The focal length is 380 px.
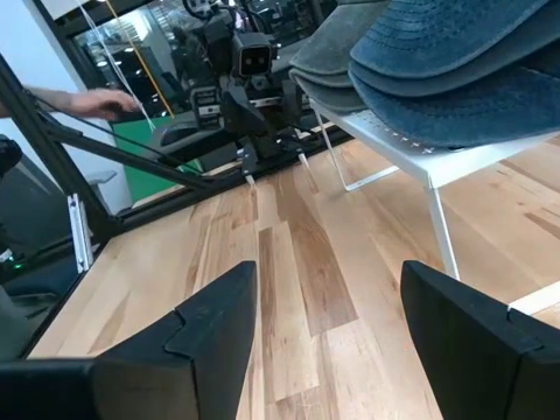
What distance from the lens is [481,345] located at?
0.066 metres

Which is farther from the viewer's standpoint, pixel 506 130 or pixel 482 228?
pixel 482 228

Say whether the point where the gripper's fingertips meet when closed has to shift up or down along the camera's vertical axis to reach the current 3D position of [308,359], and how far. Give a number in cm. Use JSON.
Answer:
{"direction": "down", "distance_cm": 10.1}

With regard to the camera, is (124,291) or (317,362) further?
(124,291)

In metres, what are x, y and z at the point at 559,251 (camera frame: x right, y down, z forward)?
(0.223, 0.033, 0.288)

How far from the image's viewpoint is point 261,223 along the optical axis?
0.551 m

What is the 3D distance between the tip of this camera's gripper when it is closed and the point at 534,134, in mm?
151

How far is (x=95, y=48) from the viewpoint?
3.342 metres

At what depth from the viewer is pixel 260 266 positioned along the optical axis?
0.450 m

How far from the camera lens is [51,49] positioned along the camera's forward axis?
10.053ft

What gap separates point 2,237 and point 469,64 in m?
0.916

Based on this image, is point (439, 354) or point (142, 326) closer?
point (439, 354)

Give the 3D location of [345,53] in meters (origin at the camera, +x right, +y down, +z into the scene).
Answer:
(0.062, -0.146, 0.348)

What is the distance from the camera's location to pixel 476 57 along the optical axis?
0.608 ft

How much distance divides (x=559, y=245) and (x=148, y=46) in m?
3.669

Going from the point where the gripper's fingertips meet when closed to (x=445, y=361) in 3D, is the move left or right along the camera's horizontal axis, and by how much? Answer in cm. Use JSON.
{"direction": "right", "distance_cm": 1.9}

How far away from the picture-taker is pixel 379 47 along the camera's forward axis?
0.726ft

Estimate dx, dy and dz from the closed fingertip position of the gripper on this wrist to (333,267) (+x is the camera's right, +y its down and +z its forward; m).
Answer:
(0.040, 0.042, 0.284)

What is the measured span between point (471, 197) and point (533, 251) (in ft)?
0.363

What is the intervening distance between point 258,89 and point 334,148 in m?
0.227

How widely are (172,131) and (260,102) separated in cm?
58.1

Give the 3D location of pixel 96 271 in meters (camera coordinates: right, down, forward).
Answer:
(-0.308, 0.103, 0.648)

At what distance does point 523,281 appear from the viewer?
0.914 feet

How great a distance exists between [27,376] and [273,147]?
70.3 cm

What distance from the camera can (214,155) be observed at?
1.051 meters

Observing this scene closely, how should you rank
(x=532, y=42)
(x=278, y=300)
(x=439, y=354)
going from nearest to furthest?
(x=439, y=354) < (x=532, y=42) < (x=278, y=300)

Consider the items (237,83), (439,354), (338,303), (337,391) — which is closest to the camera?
(439,354)
